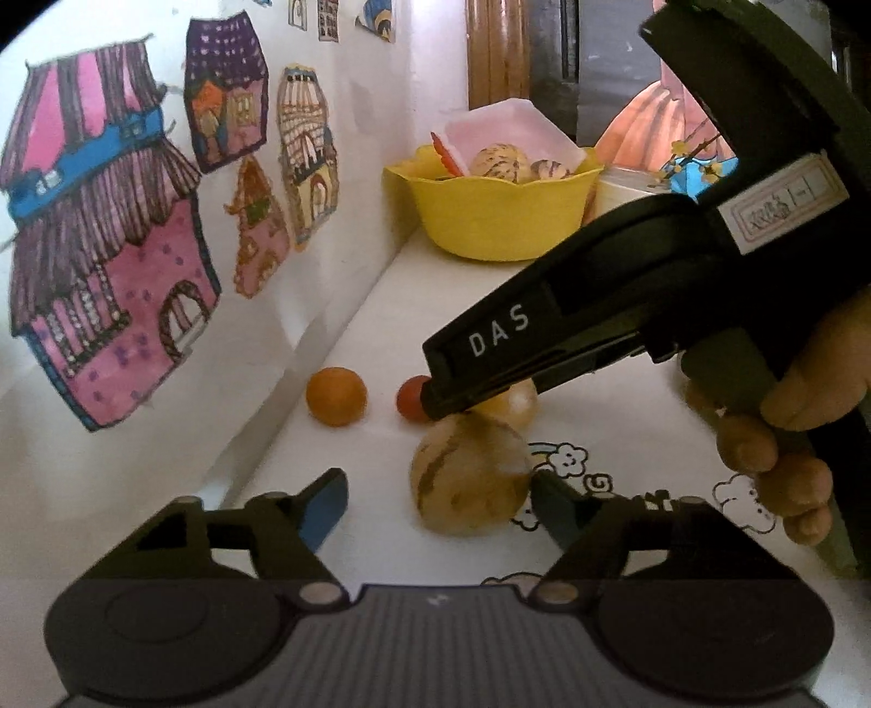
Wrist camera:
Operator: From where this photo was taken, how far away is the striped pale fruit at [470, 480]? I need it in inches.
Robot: Approx. 5.5 inches
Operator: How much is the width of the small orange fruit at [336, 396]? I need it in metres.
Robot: Approx. 0.033 metres
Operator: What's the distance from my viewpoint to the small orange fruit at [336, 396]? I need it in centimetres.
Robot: Approx. 19.9 centimetres
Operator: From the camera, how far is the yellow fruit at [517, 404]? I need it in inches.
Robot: Approx. 7.3 inches
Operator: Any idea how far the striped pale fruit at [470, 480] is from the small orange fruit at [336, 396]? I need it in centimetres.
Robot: Approx. 9.0 centimetres
